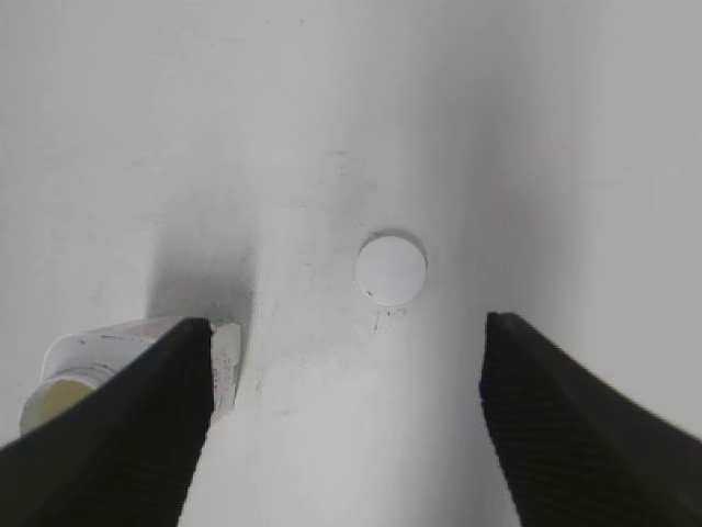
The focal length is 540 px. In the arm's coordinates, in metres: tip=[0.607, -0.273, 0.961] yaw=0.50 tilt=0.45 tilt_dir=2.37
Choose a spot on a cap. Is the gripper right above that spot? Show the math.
Cap: pixel (392, 269)
Where the gripper would land: (387, 289)
Gap right in the picture ≈ 0.002 m
Gap up in the picture ≈ 0.010 m
Picture right, in the arm's axes = (cos(yaw), sin(yaw)) = (cos(0.50), sin(0.50)) = (0.878, 0.479)
Picture up, in the arm's axes = (-sin(yaw), cos(yaw)) = (-0.479, 0.878)
Move = gap right × picture right + gap up × picture up = 0.002 × (0.878, 0.479) + 0.010 × (-0.479, 0.878) = (-0.003, 0.010) m
Goal = tip + move = (0.607, -0.273) + (-0.003, 0.010) = (0.604, -0.263) m
Length of the move = √((-0.003)² + 0.010²) = 0.010 m
Lined up (within 0.02 m)? 0.010 < 0.02, so yes
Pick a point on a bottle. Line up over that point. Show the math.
Bottle: pixel (82, 368)
Where the gripper would land: (387, 289)
Gap right in the picture ≈ -0.110 m
Gap up in the picture ≈ -0.021 m
Picture right, in the arm's axes = (cos(yaw), sin(yaw)) = (cos(0.50), sin(0.50)) = (0.878, 0.479)
Picture up, in the arm's axes = (-sin(yaw), cos(yaw)) = (-0.479, 0.878)
Move = gap right × picture right + gap up × picture up = -0.110 × (0.878, 0.479) + (-0.021) × (-0.479, 0.878) = (-0.087, -0.071) m
Goal = tip + move = (0.607, -0.273) + (-0.087, -0.071) = (0.520, -0.344) m
Length of the move = √((-0.087)² + (-0.071)²) = 0.112 m
Lined up to begin with (within 0.02 m)? 0.112 ≥ 0.02, so no
